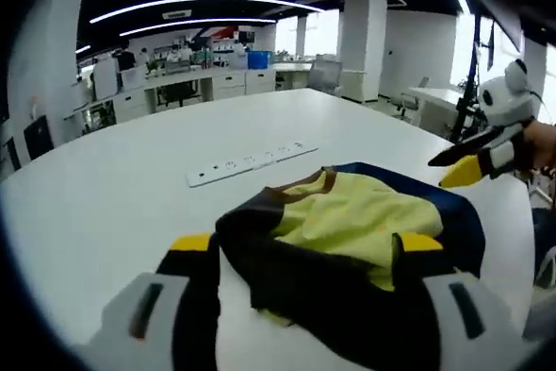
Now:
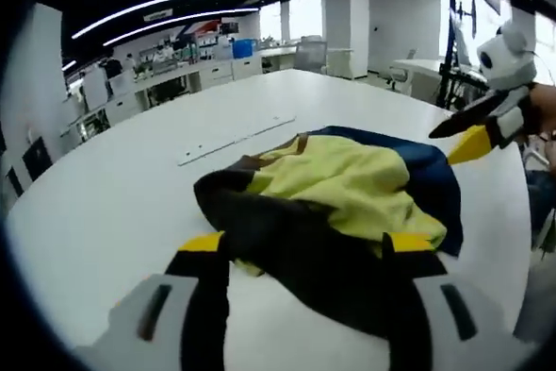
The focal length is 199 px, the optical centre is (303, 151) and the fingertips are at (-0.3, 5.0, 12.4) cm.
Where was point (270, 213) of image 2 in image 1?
[309, 268]
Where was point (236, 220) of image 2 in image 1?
[266, 270]
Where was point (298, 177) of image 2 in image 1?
[333, 223]
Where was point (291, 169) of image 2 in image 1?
[324, 212]
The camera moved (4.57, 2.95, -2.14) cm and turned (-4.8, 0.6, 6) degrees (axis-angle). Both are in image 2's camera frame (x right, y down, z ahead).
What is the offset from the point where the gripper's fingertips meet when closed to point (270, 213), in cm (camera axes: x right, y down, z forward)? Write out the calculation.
Match in image 1: (309, 268)
Lens distortion: too large to triangulate
Depth ≈ 18.8 cm
Right of the camera ≈ -3.2 cm
Down from the camera ≈ 6.1 cm
Offset = (right, down, depth) - fingertips = (-3.2, 6.1, 18.8) - (-0.3, 5.0, 12.4) = (-2.9, 1.1, 6.4) cm
Between the fingers? no
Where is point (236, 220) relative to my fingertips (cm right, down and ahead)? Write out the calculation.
Match in image 1: (266, 270)
Lens distortion: too large to triangulate
Depth ≈ 19.6 cm
Right of the camera ≈ -7.2 cm
Down from the camera ≈ 7.3 cm
Offset = (right, down, depth) - fingertips = (-7.2, 7.3, 19.6) - (-0.3, 5.0, 12.4) = (-6.9, 2.3, 7.2) cm
Between the fingers? no
